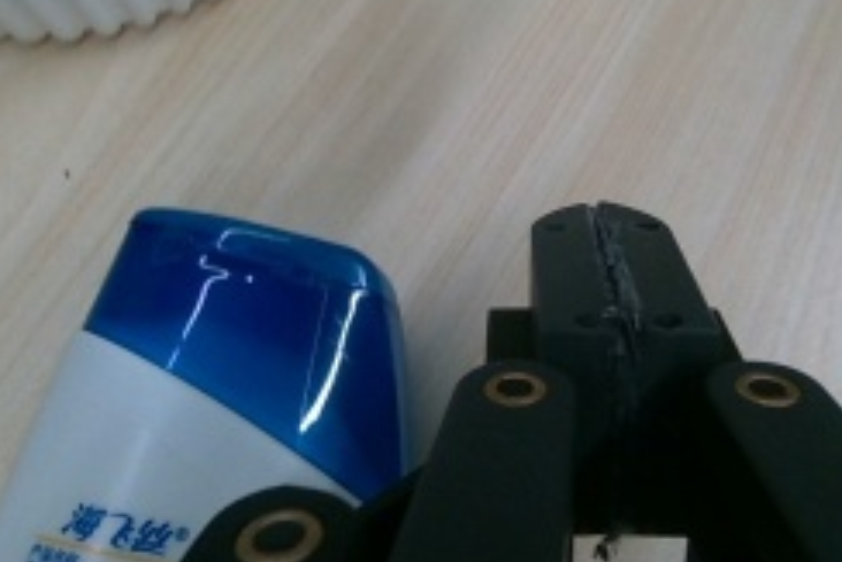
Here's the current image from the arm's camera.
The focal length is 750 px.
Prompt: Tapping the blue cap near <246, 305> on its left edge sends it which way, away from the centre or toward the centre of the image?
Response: toward the centre

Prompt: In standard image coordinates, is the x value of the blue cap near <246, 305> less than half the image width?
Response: yes

